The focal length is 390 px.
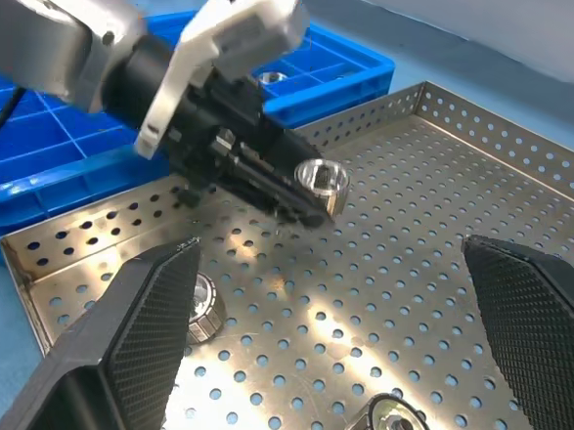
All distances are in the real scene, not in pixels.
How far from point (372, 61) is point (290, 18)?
0.271m

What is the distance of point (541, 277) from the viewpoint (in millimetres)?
72

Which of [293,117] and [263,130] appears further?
[293,117]

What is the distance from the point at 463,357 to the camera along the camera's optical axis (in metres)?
0.230

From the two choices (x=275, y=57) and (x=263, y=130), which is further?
(x=263, y=130)

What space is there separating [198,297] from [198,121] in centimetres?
9.6

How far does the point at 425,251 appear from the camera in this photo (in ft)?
0.947

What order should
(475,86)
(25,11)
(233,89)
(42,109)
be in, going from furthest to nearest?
(475,86) > (42,109) > (233,89) > (25,11)

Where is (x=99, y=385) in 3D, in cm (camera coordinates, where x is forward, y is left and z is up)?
(5.6, 2.7, -2.5)

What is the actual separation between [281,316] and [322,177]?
0.089 m

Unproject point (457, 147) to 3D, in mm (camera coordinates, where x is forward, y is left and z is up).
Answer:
(401, -178, 71)

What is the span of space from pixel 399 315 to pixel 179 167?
16.3 centimetres

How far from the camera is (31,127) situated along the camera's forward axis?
30.0cm

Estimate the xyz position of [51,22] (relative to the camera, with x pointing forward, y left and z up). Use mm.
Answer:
(162, 100, 82)

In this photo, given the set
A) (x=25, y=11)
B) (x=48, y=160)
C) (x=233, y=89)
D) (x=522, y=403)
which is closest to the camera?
(x=522, y=403)

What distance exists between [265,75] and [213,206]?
0.186 meters

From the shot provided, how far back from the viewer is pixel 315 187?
0.240 meters

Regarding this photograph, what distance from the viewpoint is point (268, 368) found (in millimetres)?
215

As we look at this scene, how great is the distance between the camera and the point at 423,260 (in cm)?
28.3

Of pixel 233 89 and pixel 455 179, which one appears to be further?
pixel 455 179

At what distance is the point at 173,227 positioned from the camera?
283mm

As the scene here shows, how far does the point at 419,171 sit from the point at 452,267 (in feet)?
0.367

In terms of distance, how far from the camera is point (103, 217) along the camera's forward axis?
248 mm
